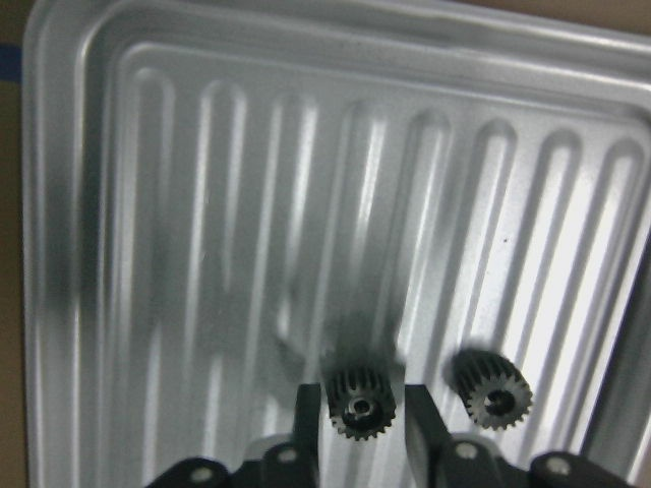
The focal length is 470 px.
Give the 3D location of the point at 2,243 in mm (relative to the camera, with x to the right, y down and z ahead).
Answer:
(-100, 0, 146)

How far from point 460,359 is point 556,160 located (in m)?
0.071

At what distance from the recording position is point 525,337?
158 mm

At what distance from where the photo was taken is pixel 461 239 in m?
0.149

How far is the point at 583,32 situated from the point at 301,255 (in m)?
0.100

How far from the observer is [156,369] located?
0.514 feet

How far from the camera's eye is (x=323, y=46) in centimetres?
13.3

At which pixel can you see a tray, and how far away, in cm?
[60,255], 14.2 cm

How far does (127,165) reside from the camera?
140mm

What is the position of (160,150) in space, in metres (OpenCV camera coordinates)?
(-0.049, -0.027, 0.139)

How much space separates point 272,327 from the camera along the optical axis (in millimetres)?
154

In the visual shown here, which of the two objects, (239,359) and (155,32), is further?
(239,359)

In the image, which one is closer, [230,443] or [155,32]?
[155,32]

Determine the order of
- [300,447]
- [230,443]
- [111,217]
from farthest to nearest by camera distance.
[230,443]
[111,217]
[300,447]

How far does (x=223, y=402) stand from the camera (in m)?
0.161

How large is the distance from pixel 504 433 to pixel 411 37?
0.136m

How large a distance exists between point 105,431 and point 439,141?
0.481 feet

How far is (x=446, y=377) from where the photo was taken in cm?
16.1

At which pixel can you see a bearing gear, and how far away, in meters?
(359, 410), 0.154 meters
